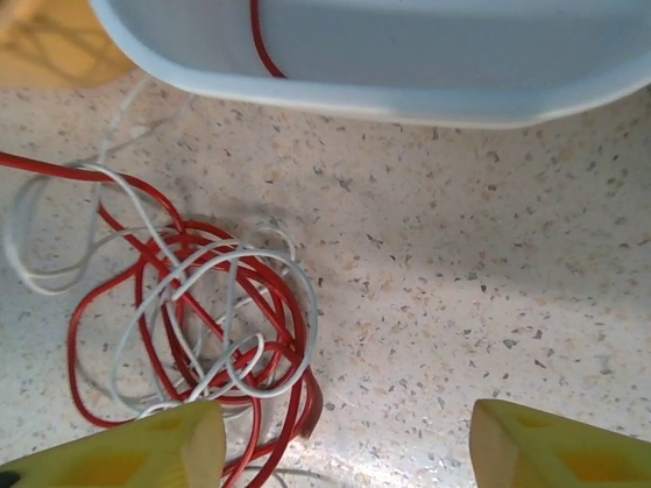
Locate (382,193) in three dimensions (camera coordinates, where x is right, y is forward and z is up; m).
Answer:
(0.021, 0.167, 0.018)

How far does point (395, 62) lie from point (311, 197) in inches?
2.23

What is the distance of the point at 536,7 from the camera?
0.147 metres

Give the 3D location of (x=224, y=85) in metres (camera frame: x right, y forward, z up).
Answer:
(-0.024, 0.111, 0.038)

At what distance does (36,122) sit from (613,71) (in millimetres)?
225

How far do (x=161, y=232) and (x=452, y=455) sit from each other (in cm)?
14.1

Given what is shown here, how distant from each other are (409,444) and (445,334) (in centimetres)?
4.3

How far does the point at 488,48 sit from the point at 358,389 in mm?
129

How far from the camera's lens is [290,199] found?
0.581ft

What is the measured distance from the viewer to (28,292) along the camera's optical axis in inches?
8.41

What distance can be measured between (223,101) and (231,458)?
5.70 inches

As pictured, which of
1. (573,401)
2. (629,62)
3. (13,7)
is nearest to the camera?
(629,62)

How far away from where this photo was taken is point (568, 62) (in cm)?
14.3

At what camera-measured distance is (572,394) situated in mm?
150

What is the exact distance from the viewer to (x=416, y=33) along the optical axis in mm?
158

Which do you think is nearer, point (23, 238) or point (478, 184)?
point (478, 184)

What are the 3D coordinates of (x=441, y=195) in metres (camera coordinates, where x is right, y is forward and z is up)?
(0.041, 0.161, 0.017)

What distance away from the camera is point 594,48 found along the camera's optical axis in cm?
13.9

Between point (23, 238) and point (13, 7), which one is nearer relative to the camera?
point (13, 7)

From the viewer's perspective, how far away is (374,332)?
0.554ft

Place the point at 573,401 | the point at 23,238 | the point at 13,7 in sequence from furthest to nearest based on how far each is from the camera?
the point at 23,238, the point at 573,401, the point at 13,7

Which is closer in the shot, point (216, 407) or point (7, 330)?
point (216, 407)

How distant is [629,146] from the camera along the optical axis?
5.70 inches
